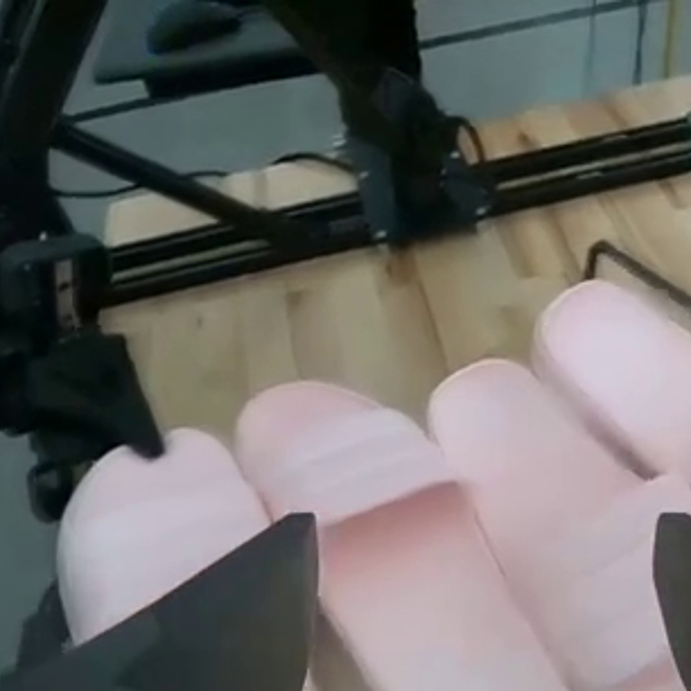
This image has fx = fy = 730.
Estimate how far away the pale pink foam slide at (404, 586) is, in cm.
36.5
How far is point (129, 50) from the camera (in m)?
0.99
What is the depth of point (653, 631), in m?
0.32
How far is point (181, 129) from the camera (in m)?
2.41
